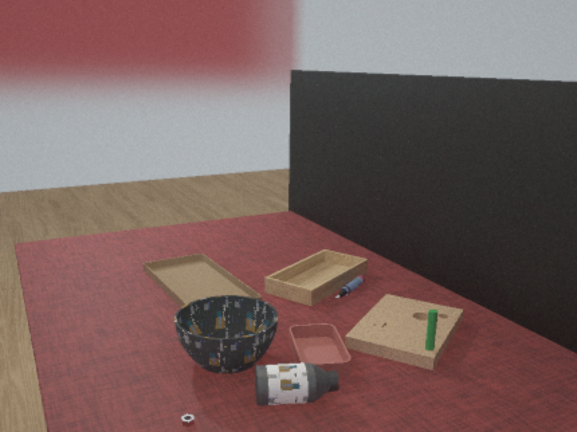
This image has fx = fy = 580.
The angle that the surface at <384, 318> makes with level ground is 0°.
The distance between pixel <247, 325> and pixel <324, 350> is 14.2 cm.
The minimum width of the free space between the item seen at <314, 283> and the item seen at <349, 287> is 1.0 cm.
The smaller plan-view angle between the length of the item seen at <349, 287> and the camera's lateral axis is 60°.
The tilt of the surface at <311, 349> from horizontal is 0°.
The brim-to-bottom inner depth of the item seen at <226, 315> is 7.7 cm.
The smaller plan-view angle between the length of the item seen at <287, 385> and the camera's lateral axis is 8°.
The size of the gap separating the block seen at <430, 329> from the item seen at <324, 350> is 1.2 cm.
